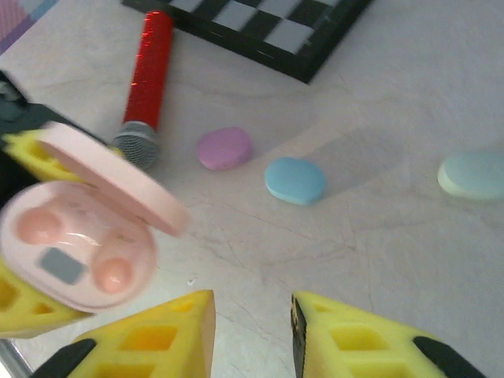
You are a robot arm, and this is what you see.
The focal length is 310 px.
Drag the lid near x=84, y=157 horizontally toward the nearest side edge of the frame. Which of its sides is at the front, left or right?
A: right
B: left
B
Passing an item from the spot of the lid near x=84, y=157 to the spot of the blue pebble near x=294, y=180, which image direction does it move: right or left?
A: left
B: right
B
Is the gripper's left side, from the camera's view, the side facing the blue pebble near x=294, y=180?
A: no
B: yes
A
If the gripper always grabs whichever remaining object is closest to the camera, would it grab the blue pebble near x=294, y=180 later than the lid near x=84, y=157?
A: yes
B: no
A
